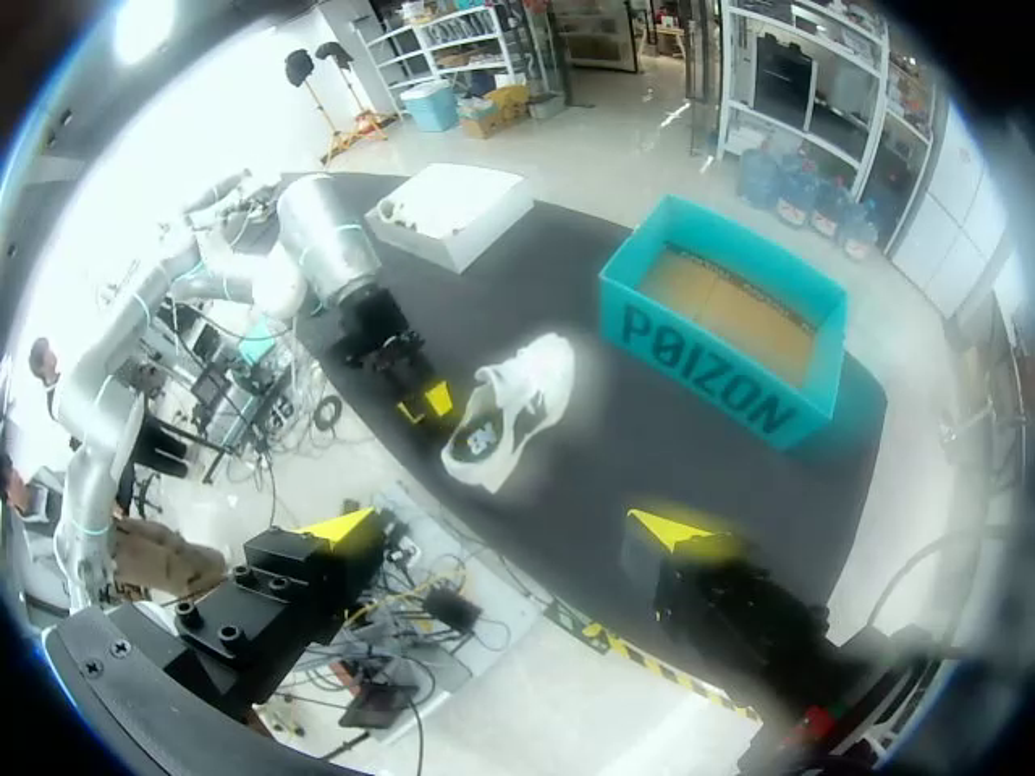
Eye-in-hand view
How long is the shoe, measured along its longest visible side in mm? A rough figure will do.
~267 mm
